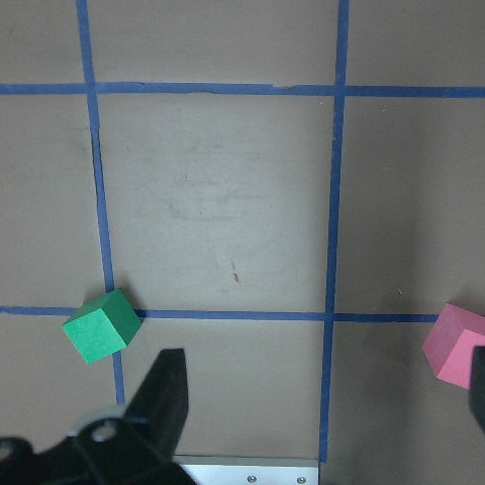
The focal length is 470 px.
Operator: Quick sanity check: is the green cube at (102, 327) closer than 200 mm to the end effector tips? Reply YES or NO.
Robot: NO
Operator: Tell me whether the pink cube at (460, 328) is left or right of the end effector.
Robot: Easy: right.
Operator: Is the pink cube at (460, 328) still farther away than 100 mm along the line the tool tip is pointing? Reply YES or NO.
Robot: YES
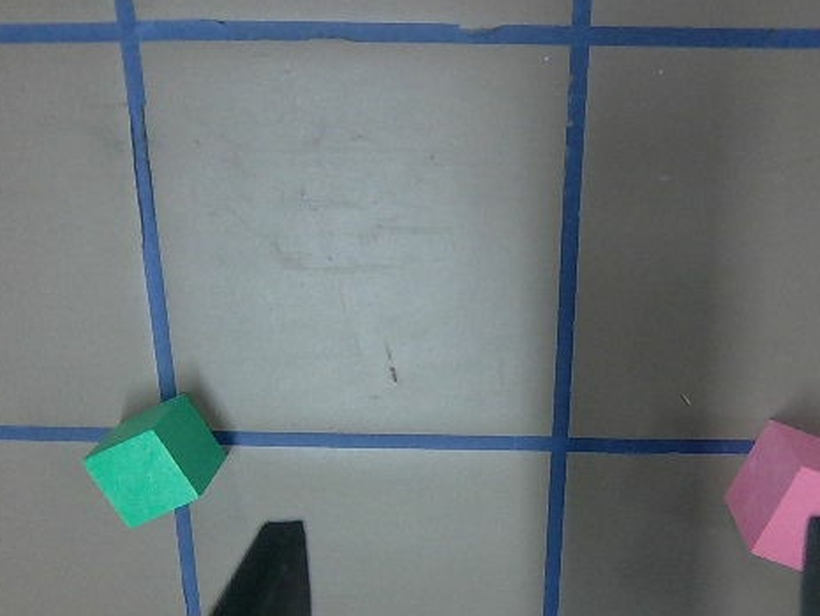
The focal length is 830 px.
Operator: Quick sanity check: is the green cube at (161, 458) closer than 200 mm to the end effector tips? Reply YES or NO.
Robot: NO
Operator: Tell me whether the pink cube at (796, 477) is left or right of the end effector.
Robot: Easy: right.
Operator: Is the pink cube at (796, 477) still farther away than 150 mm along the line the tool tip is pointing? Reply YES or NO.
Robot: YES
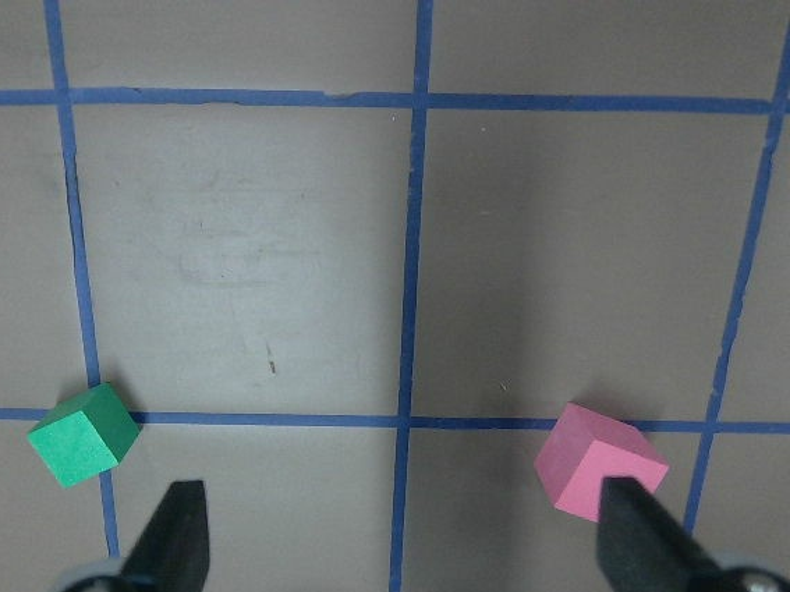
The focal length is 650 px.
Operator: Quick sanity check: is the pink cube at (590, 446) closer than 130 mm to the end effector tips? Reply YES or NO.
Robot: NO
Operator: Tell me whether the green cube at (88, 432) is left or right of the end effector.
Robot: Easy: left.
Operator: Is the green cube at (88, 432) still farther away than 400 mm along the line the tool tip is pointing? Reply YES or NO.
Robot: NO
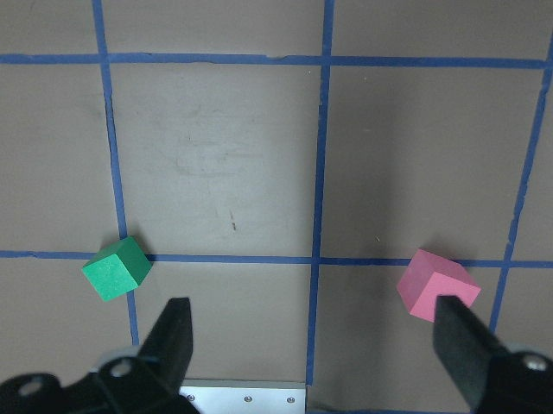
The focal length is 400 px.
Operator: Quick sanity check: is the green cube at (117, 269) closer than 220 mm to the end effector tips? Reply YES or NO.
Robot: NO
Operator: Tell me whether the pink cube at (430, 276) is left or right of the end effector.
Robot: Easy: right.
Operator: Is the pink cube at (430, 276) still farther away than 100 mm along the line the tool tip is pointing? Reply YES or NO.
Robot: YES
